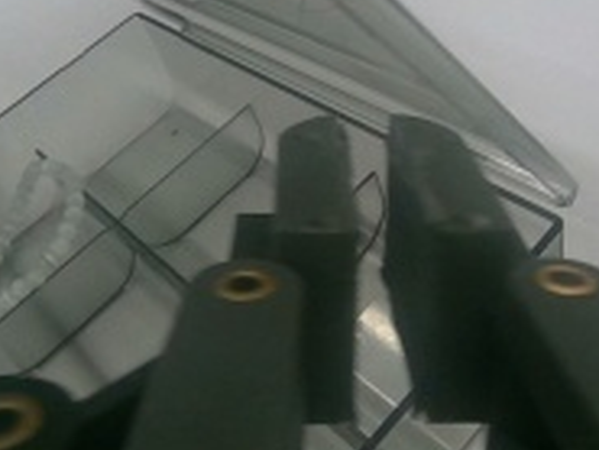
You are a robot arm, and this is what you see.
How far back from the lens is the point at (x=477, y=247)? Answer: approximately 7.8 cm
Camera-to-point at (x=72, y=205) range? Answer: approximately 26.9 cm
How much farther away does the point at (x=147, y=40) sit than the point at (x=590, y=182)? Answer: approximately 5.6 cm
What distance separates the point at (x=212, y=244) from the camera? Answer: approximately 23.7 cm
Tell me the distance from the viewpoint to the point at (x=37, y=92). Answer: approximately 24.6 cm
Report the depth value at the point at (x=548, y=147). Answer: approximately 22.0 cm
